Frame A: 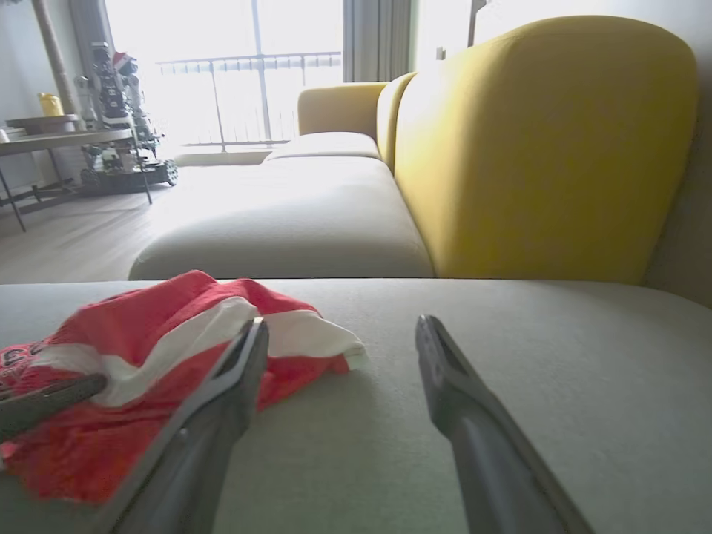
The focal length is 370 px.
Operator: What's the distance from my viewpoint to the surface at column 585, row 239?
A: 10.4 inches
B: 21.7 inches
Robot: B
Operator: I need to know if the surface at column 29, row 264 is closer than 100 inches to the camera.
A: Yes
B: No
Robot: A
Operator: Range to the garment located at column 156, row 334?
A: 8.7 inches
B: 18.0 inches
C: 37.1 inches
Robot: A
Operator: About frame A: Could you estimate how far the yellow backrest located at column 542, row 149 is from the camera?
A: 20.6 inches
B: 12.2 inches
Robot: A
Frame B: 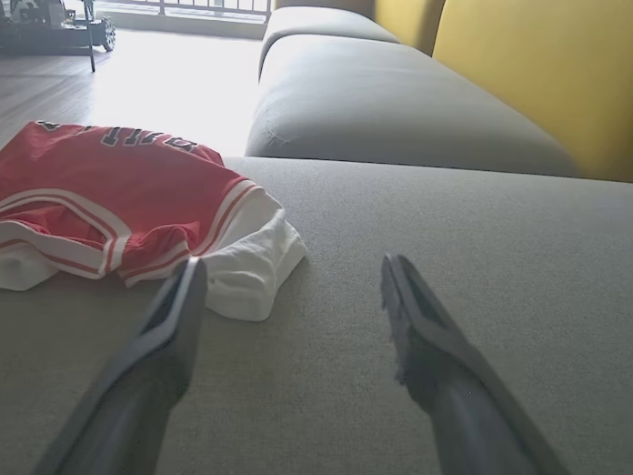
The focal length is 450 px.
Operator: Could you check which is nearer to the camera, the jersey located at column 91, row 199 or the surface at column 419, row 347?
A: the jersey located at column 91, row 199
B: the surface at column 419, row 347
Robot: B
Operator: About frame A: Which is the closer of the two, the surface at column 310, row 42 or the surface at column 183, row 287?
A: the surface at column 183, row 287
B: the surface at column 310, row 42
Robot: A
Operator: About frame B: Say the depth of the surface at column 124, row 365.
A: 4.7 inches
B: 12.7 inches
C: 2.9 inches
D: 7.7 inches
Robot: C
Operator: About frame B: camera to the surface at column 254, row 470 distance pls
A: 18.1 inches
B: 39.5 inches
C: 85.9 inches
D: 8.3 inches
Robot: D
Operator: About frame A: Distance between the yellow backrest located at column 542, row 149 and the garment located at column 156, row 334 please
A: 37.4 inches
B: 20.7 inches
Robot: B
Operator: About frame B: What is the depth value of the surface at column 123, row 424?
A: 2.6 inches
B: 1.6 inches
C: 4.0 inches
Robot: A
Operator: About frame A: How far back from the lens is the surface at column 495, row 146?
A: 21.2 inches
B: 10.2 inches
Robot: A
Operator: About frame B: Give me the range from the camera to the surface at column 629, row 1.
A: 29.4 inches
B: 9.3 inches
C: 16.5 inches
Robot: A
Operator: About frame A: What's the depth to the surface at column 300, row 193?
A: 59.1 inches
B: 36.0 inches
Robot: B
